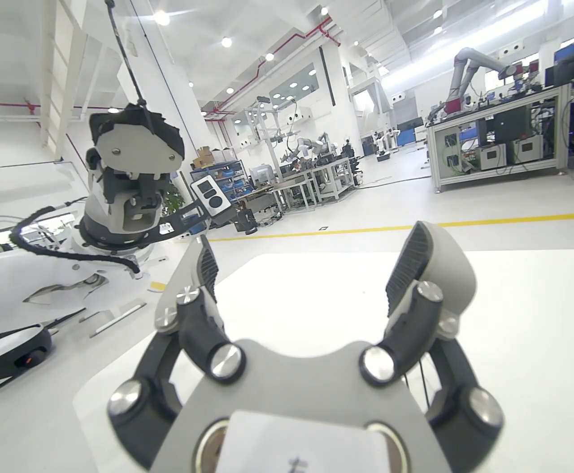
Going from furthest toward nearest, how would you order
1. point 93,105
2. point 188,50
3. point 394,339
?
point 93,105 → point 188,50 → point 394,339

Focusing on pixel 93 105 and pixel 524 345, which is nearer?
pixel 524 345

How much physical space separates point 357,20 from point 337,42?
89.2 centimetres

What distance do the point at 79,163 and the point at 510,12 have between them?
36.346ft

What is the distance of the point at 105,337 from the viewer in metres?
1.877

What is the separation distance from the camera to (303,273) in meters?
0.611

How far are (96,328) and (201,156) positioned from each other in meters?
3.696

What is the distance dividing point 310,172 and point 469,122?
253.4 centimetres

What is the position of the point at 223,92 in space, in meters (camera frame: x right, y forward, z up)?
(-2.617, 6.432, 4.162)

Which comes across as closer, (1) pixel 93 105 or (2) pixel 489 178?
(2) pixel 489 178

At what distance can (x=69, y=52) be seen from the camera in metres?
3.782

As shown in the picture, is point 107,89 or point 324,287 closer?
point 324,287

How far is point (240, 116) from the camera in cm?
660.9

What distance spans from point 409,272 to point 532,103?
3587 millimetres

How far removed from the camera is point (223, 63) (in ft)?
17.809

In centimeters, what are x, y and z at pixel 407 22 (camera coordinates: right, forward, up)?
(270.9, 523.1, 520.5)

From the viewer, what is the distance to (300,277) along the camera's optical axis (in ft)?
1.958

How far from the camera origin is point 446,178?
2.742 meters

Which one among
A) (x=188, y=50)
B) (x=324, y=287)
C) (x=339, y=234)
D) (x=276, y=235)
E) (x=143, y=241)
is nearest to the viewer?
(x=143, y=241)

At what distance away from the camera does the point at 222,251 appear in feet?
10.695

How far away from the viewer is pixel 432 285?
73mm

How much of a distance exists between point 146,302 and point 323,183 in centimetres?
342.8

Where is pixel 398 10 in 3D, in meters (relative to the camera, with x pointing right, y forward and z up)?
(2.332, 4.949, 5.239)
